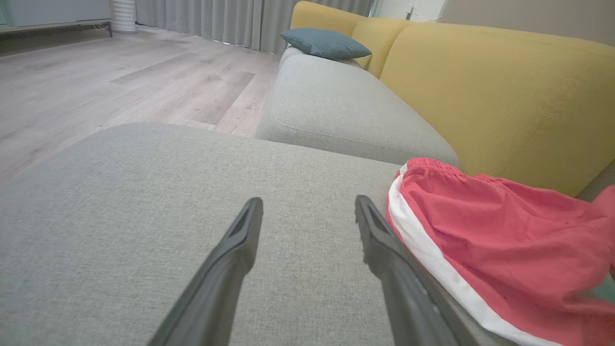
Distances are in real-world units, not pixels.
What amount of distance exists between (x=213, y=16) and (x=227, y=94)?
230.9 cm

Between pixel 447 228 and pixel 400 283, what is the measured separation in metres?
0.21

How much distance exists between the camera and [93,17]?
1.93 m

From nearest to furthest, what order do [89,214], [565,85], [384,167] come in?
[89,214] → [384,167] → [565,85]

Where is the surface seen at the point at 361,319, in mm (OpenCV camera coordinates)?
(41, 104, 177)

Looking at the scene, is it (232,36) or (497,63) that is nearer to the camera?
(497,63)

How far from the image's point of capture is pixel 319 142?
56.5 cm

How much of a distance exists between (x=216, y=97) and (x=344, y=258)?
1544 millimetres

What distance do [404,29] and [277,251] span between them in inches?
61.15

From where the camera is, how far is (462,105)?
725 millimetres

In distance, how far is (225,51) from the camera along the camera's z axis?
2740 mm

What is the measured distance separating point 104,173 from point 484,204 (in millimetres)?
425

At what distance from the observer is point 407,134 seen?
0.63 meters

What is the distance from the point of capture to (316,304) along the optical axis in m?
0.18

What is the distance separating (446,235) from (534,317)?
0.10 m

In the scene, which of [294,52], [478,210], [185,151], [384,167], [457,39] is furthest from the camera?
[294,52]

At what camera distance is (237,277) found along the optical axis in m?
0.07

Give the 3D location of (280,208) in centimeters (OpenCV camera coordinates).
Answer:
(-2.9, 2.8, 25.5)

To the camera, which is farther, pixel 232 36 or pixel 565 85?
pixel 232 36

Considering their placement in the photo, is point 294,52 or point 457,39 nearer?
point 457,39

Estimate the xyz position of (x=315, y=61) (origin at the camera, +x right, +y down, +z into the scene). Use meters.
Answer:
(0.043, -0.628, 1.208)

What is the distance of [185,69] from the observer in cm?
183.2

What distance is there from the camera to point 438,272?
0.701ft
